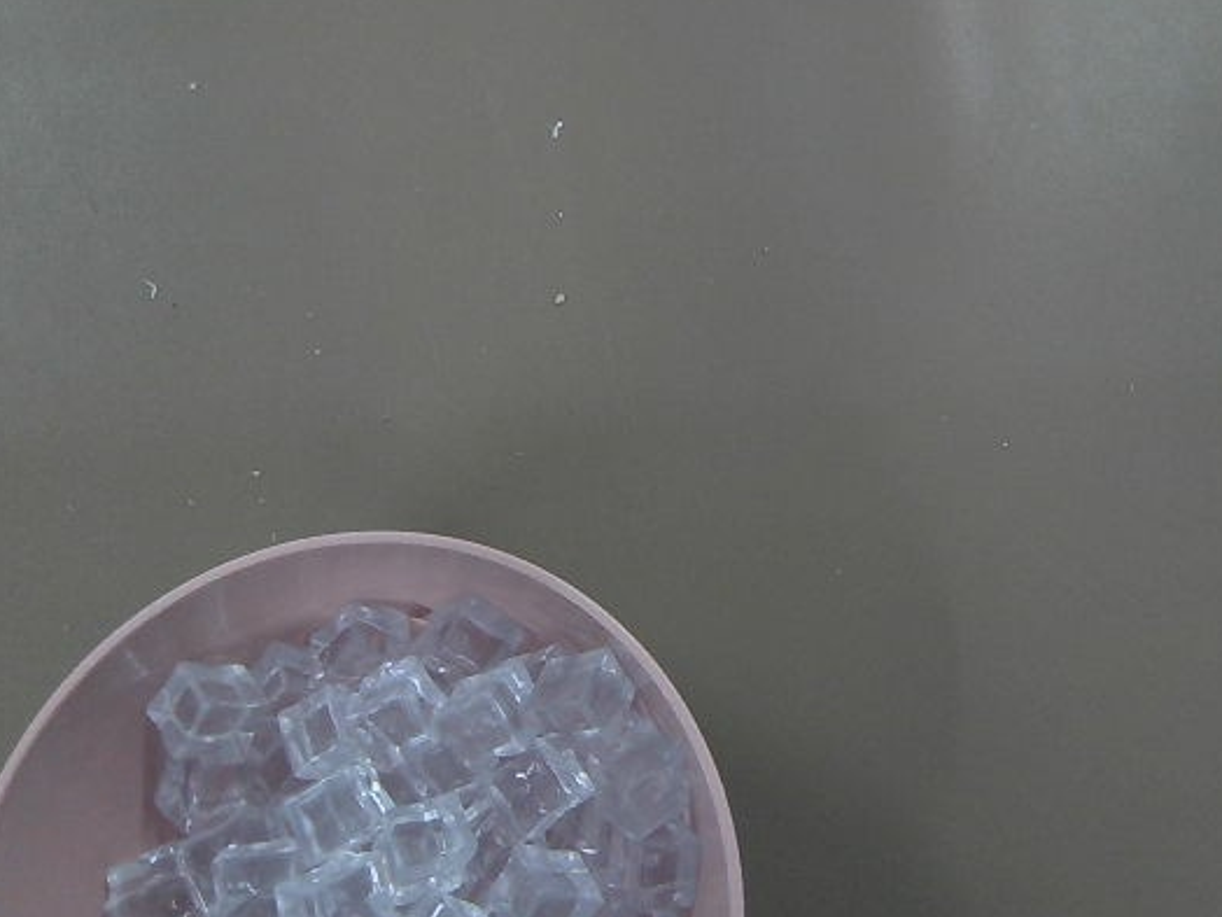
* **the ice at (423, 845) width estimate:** 1.0 inches
